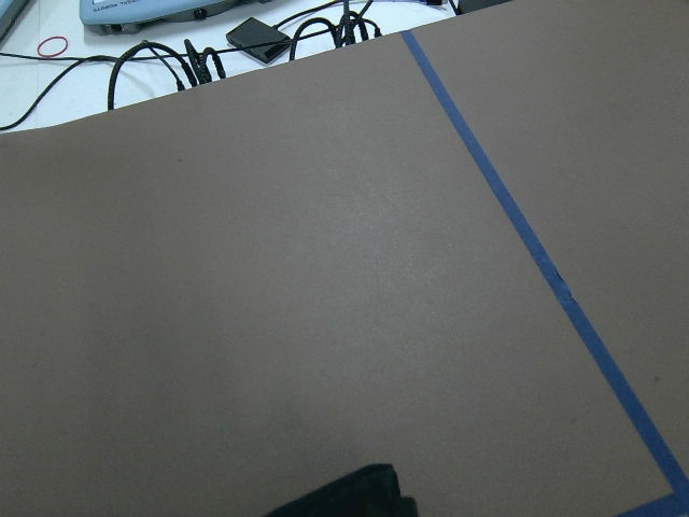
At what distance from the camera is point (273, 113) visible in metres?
0.408

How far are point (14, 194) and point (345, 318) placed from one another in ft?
0.913

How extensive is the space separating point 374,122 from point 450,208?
0.101 meters

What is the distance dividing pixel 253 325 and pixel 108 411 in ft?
0.316

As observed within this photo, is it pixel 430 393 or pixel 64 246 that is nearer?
pixel 430 393

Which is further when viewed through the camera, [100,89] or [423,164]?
[100,89]

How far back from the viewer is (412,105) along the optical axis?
15.83 inches

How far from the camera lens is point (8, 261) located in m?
0.351

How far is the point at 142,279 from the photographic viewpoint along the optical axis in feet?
1.102

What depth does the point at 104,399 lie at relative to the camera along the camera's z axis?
0.969ft

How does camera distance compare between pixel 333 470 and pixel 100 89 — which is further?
pixel 100 89

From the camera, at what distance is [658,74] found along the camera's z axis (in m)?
0.400

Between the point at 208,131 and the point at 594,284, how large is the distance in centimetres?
30.6

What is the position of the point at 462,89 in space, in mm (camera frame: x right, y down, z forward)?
(95, -136, 407)

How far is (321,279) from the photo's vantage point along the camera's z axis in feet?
1.069

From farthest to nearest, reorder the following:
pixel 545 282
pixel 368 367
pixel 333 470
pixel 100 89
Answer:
pixel 100 89
pixel 545 282
pixel 368 367
pixel 333 470

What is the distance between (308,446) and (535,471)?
0.120m

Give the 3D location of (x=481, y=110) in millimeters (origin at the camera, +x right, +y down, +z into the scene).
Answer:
(107, -116, 394)

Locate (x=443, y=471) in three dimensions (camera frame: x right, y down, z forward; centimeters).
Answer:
(5.1, 11.3, 26.1)

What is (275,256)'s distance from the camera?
1.108 feet

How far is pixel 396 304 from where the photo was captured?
313 millimetres

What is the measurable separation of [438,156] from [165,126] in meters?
0.223

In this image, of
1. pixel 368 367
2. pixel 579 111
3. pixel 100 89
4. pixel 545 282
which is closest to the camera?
pixel 368 367
